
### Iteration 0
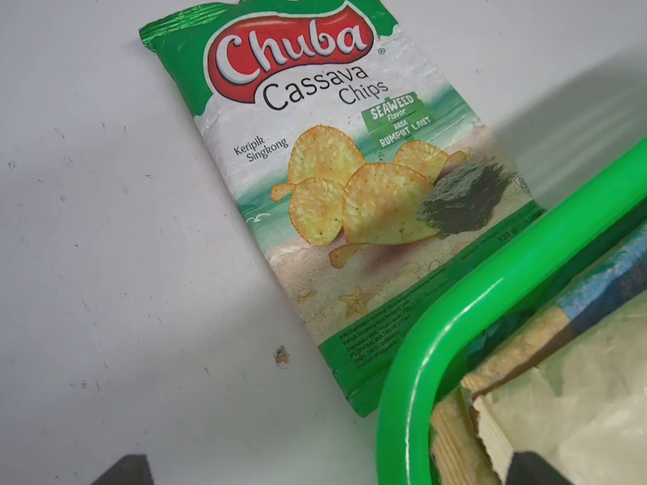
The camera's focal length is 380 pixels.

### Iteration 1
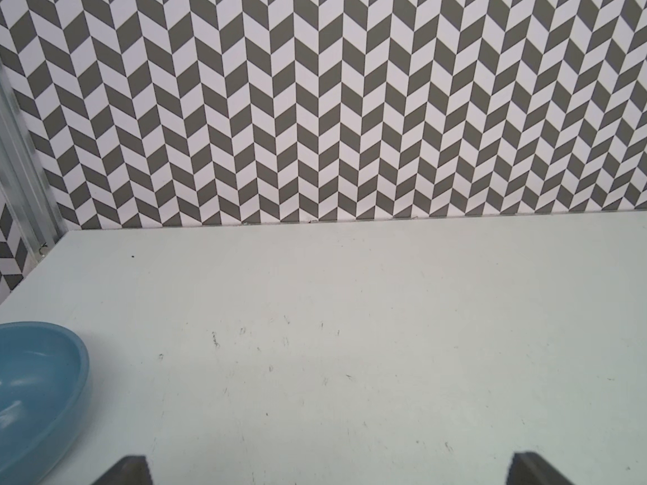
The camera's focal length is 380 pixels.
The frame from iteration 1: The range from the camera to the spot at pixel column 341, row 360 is 29.2 cm.
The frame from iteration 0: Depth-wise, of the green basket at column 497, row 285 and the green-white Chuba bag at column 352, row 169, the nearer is the green basket.
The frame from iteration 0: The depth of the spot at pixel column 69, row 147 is 27.0 cm.
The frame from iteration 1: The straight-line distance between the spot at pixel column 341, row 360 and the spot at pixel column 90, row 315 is 22.5 cm.
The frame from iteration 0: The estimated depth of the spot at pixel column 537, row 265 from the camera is 16.0 cm.
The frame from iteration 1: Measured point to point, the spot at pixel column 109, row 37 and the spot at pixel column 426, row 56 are 32.7 cm apart.
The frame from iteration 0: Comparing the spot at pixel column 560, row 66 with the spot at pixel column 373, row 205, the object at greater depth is the spot at pixel column 560, row 66.
